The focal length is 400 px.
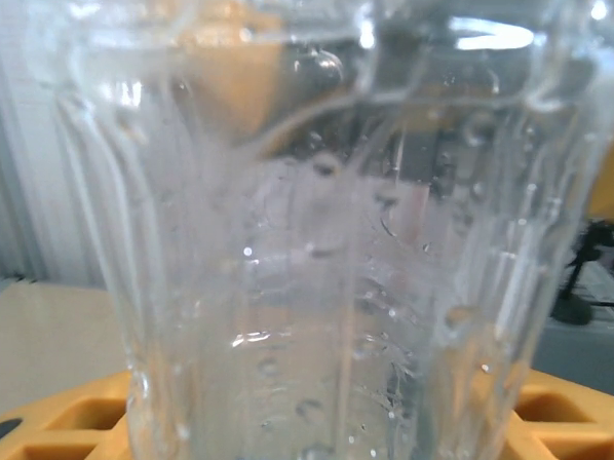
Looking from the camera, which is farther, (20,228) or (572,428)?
(20,228)

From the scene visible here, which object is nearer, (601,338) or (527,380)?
(527,380)

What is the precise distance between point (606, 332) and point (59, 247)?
1.107 metres

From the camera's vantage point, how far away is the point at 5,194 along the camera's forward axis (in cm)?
75.0

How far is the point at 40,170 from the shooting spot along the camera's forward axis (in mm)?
733

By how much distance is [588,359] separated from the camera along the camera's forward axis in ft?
2.320

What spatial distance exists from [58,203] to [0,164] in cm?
11.4

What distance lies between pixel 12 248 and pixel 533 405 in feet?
3.226

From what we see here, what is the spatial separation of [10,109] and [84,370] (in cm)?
45.8

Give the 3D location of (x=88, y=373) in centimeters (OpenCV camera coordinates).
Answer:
(-33.2, 21.8, 60.9)

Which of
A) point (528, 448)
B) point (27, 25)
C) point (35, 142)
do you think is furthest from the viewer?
point (35, 142)

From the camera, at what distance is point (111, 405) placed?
0.233ft

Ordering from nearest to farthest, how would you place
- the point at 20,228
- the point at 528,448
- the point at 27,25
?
the point at 528,448 → the point at 27,25 → the point at 20,228

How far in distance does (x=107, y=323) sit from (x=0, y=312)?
19.2 centimetres

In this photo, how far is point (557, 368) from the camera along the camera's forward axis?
2.235 ft

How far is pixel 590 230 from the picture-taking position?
0.753 m

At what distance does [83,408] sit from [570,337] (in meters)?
0.890

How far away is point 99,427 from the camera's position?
70 mm

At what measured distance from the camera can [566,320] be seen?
0.784 metres

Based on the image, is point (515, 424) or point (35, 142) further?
point (35, 142)

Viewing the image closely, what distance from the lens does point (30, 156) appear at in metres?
0.720

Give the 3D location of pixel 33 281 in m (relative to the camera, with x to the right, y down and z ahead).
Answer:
(-0.542, 0.103, 0.790)

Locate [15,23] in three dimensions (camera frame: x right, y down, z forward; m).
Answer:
(-0.453, -0.322, 0.612)
